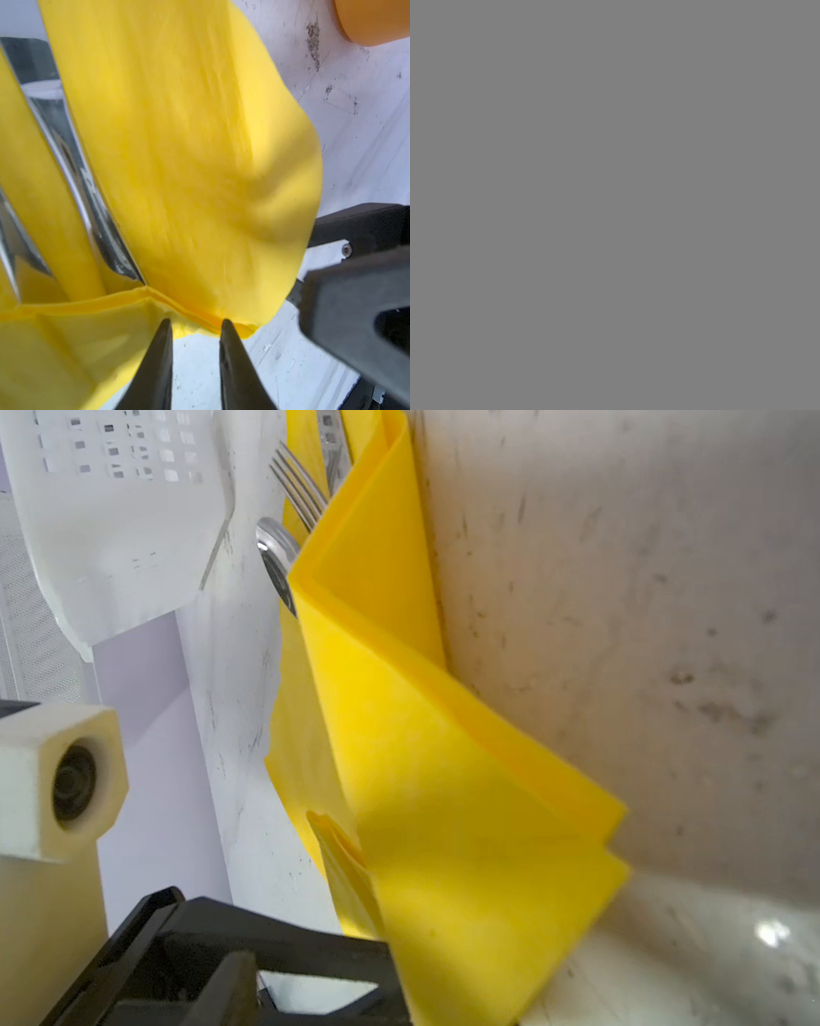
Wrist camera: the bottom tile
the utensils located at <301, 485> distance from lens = 17.0 cm
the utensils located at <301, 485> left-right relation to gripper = Left
